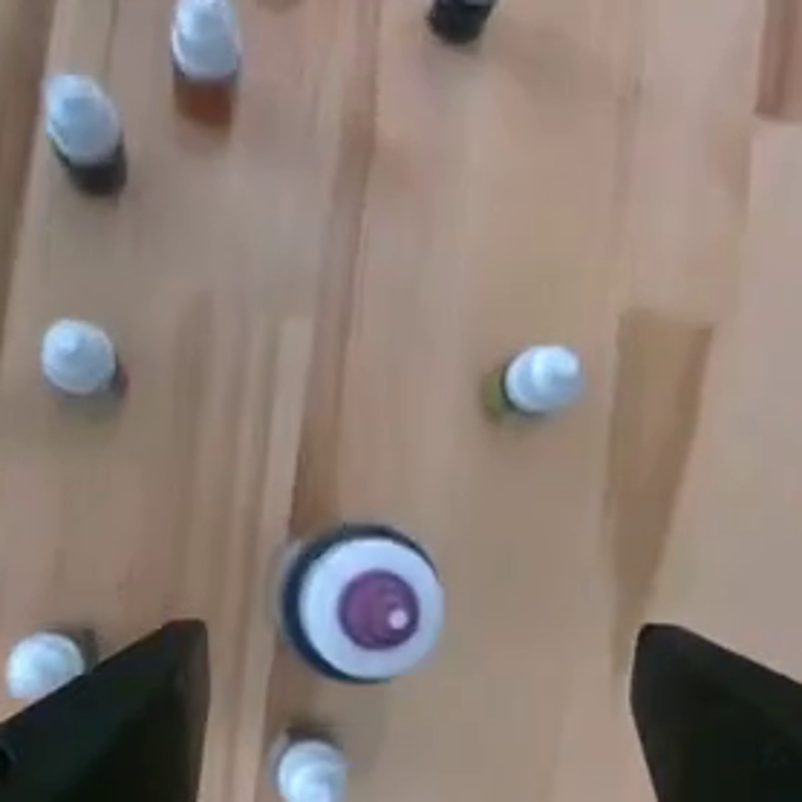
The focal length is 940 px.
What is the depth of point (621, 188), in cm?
29.3
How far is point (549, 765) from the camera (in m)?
0.28
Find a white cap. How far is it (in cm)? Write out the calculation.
Position in the image: (73, 347)
Opposite edges: (41, 357), (116, 357)
Size in pixels = 116 - 41 = 75 px
Real size ≈ 1.8 cm
Distance = focal length · real size / size in pixels = 940 · 1.8 / 75 = 22.6 cm
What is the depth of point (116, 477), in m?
0.27
